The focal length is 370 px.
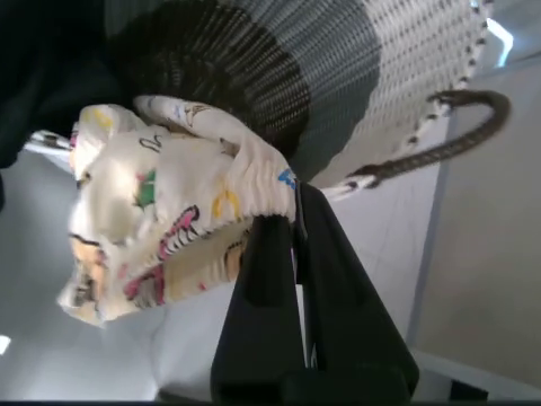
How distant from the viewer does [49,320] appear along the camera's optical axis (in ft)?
1.853

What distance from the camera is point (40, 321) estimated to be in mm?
558

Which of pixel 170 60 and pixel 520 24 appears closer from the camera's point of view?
pixel 170 60

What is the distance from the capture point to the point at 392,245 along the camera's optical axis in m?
0.921

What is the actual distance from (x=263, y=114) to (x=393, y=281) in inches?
21.08

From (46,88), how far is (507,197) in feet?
3.136

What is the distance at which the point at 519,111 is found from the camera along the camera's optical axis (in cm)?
93.5

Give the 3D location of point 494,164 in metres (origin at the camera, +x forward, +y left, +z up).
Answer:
(0.926, -0.561, 0.097)

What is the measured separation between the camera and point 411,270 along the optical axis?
3.109 feet

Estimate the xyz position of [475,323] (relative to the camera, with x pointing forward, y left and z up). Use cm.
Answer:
(81.2, -45.2, -26.6)

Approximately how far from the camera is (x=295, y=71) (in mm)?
638

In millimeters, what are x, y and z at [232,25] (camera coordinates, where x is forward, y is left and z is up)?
(603, 63, 295)

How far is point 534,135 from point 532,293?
38.1 centimetres

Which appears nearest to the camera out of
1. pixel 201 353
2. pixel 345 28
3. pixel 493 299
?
pixel 345 28

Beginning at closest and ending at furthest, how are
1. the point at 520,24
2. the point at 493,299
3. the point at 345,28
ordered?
the point at 345,28 → the point at 493,299 → the point at 520,24

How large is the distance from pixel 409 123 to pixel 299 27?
0.314 meters

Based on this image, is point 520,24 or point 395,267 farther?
point 520,24

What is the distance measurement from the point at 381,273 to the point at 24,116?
846 mm

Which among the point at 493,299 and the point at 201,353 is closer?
the point at 201,353

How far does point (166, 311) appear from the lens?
0.654m

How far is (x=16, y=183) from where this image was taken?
0.554 m

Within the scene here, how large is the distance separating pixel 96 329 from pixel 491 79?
1153 mm

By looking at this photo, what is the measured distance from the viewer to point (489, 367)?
756mm
